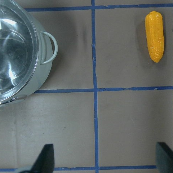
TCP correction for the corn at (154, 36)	15.7 cm to the right, then 16.6 cm up.
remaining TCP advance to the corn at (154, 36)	30.3 cm.
